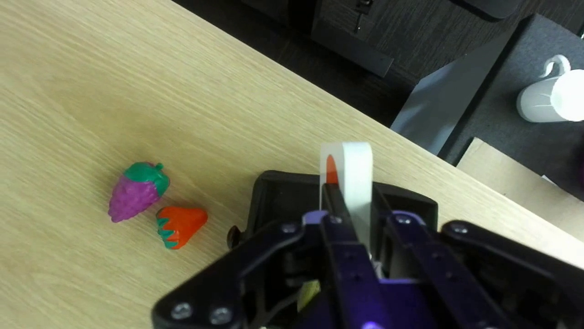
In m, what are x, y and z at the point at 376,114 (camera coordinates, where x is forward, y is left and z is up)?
(1.174, -0.297, 0.179)

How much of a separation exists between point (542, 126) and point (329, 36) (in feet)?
2.322

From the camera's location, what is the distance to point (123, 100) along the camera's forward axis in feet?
1.196

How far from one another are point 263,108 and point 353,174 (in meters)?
0.224

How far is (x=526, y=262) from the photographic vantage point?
0.335 ft

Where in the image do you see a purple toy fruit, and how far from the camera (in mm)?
[136,192], 325 mm

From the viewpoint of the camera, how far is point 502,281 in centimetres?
10.7

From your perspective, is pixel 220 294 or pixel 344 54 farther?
pixel 344 54

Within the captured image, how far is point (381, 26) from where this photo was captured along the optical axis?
1157 millimetres

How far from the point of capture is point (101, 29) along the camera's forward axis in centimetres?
35.8

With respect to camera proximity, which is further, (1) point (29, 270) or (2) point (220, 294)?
(1) point (29, 270)

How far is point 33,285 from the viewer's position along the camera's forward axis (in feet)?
1.236

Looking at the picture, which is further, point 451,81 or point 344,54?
point 344,54

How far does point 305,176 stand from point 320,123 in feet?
0.220

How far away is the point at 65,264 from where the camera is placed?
375 millimetres

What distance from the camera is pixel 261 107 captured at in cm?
36.3

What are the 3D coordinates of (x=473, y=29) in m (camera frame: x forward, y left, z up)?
(1.155, -0.625, 0.470)

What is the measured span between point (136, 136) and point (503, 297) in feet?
1.184
